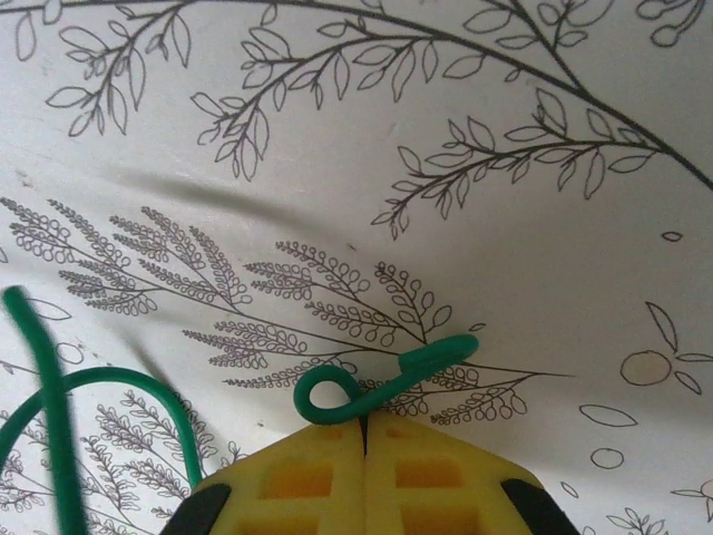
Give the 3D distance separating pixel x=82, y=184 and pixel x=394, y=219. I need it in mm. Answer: Approximately 57 millimeters.
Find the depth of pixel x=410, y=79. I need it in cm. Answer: Approximately 6.5 centimeters.
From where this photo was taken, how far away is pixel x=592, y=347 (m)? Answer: Approximately 0.079 meters.
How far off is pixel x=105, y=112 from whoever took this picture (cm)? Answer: Approximately 7.3 centimeters.
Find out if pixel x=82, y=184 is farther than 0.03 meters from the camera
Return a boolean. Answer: True
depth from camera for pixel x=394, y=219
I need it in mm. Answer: Approximately 74 millimeters.
